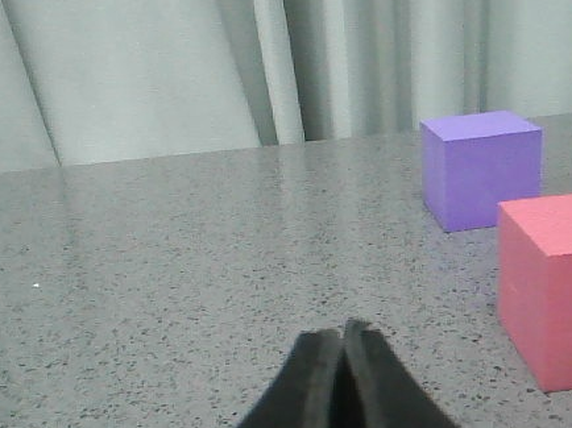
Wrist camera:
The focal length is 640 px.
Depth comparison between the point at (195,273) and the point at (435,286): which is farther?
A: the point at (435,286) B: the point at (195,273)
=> B
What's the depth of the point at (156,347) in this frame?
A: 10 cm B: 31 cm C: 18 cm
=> B
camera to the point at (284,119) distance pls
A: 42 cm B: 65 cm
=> B
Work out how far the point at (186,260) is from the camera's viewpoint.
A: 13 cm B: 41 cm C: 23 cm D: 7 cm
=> B
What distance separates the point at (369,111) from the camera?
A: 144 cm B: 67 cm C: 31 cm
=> B
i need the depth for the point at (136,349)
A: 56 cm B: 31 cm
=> B
